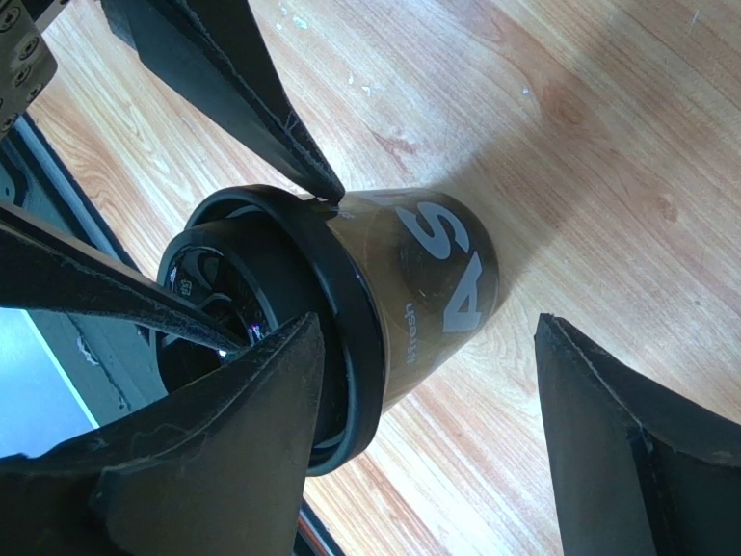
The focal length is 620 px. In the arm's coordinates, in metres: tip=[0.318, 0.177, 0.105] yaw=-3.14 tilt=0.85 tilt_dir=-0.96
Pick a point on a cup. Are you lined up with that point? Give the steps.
Cup: at (435, 276)
Going straight down, the gripper lands at: (569, 256)
Offset right in the image: about -0.024 m
Offset up in the image: about 0.001 m
Image right, in the arm's axes = (cos(yaw), sin(yaw)) = (cos(-3.14), sin(-3.14)) = (-1.000, -0.002)
Image up, in the arm's axes = (-sin(yaw), cos(yaw)) = (0.002, -1.000)
Move = offset right * image right + offset up * image up = -0.024 * (-1.000, -0.002) + 0.001 * (0.002, -1.000) = (0.024, -0.001) m
Target = tip + move = (0.318, 0.177) + (0.024, -0.001) = (0.342, 0.176) m
Length of the move = sqrt(0.024^2 + (-0.001)^2) = 0.024 m
Lined up (within 0.02 m)? 0.024 >= 0.02, so no
